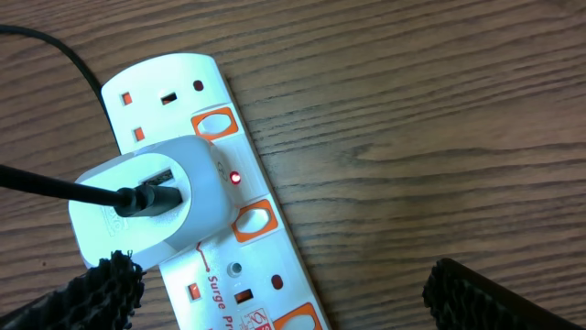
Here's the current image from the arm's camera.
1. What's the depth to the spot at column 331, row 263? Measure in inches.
roughly 6.5 in
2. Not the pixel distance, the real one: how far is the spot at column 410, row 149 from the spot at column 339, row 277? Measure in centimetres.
roughly 8.2 cm
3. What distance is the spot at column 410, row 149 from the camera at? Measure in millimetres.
roughly 170 mm
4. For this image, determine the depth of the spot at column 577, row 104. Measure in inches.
roughly 6.6 in
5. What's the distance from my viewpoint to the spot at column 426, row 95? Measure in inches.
roughly 6.9 in
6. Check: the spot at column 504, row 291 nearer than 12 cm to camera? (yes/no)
yes
